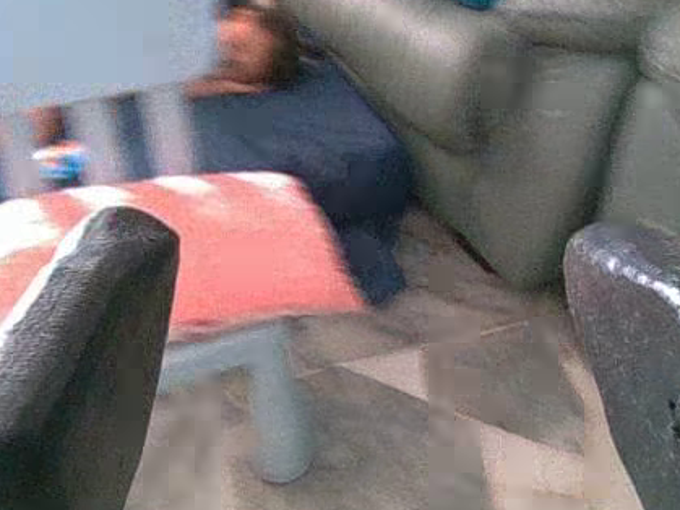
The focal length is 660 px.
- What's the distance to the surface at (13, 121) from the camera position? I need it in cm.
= 75.1
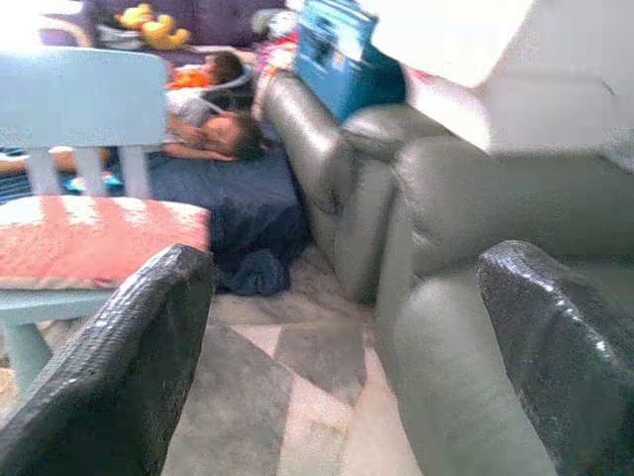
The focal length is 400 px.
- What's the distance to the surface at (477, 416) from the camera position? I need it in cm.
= 50.0
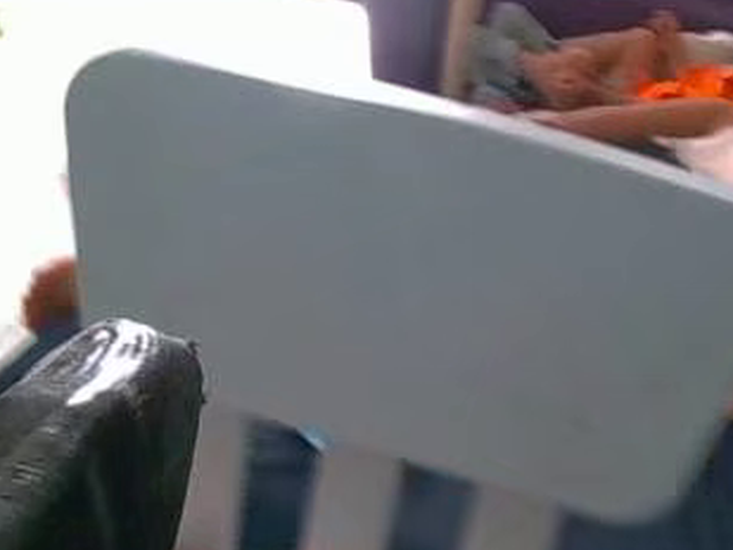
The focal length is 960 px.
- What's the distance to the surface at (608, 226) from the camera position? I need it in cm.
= 42.6
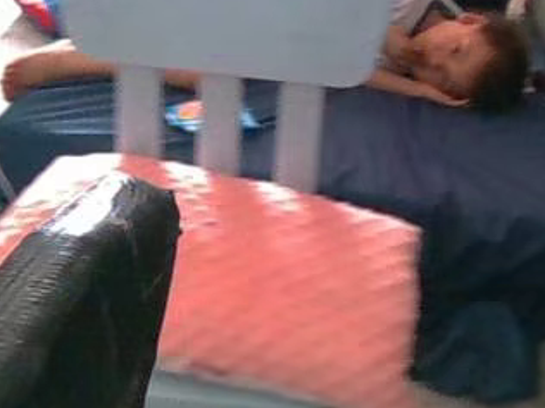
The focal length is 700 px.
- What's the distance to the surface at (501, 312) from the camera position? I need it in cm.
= 99.3
